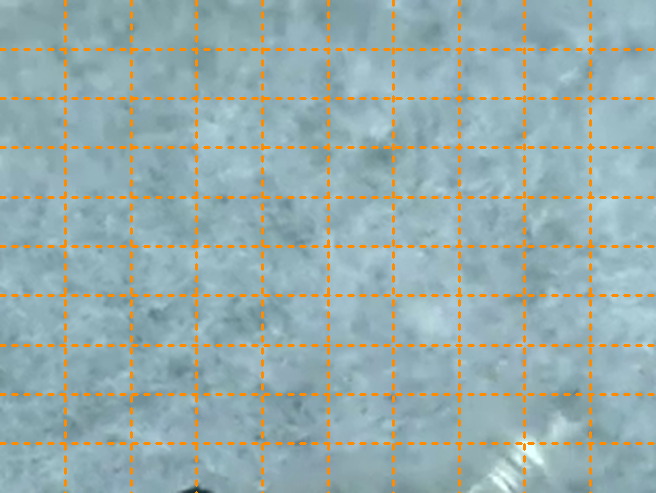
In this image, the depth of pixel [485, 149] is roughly 12 centimeters.
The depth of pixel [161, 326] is 13 centimeters.
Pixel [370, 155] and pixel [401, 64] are 1 centimeter apart.
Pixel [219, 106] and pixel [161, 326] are 3 centimeters apart.
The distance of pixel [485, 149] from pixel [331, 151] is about 2 centimeters.
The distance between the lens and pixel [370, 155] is 12 centimeters.
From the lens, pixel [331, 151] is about 12 centimeters away.
